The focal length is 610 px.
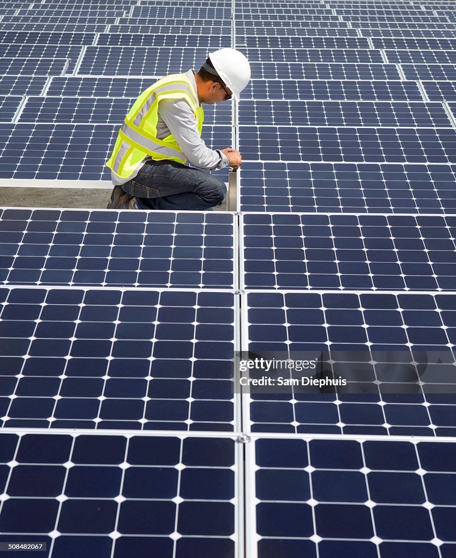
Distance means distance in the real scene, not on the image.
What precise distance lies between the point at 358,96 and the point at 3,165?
581 centimetres

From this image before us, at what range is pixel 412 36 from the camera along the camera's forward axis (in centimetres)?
1514

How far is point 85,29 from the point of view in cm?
1499

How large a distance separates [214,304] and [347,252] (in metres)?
1.39

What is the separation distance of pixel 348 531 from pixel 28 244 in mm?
3402

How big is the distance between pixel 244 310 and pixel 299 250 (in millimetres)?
1052

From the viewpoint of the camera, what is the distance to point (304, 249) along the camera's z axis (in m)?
5.12

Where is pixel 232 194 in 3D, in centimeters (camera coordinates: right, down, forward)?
(4, -90, 648)

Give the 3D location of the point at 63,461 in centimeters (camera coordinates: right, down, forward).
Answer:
(-87, 96, 321)

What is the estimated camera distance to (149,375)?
377 centimetres

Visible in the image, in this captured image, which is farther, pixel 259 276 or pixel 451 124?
pixel 451 124

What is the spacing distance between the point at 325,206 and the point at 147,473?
3815 mm

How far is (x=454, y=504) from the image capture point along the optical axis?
3053 millimetres

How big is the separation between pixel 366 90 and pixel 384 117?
60.6 inches

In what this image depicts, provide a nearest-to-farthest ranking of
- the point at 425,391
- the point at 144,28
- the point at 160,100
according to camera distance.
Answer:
1. the point at 425,391
2. the point at 160,100
3. the point at 144,28

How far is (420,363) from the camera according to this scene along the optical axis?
391 cm

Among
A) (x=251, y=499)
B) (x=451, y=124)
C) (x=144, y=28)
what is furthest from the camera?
(x=144, y=28)

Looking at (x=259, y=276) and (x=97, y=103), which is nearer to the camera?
(x=259, y=276)

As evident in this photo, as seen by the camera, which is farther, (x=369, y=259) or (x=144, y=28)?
(x=144, y=28)

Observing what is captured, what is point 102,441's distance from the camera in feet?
10.9

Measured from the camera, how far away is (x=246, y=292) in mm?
4480

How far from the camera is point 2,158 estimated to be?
794cm

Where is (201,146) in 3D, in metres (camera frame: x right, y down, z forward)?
(-0.30, -1.45, 6.64)
